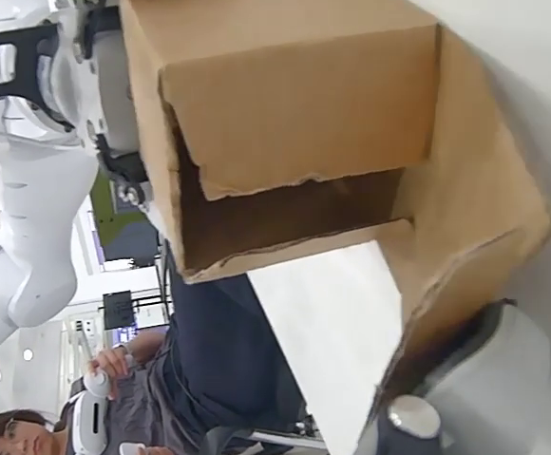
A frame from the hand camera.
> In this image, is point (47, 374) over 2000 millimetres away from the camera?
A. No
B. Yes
B
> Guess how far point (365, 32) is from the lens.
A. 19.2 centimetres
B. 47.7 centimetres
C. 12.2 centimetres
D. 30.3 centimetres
C
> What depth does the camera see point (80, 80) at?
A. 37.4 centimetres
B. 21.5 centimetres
B
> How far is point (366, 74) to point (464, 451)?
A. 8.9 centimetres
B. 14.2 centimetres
A
